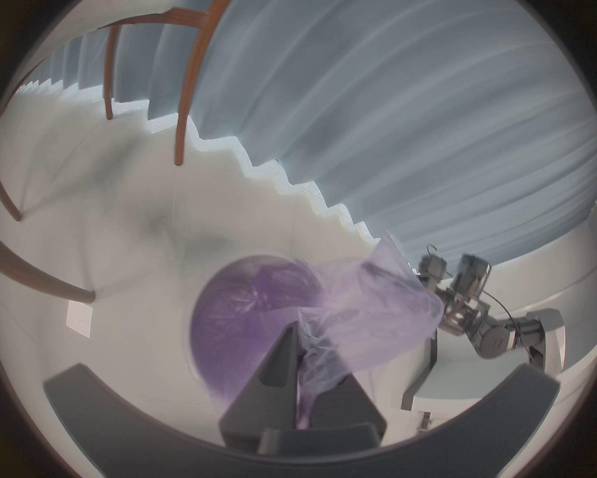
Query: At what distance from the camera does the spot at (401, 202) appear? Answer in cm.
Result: 64.3 cm
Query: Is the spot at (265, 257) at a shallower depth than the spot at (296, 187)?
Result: Yep
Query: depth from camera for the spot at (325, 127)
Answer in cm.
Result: 43.1 cm
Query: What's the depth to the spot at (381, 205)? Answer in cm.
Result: 69.8 cm
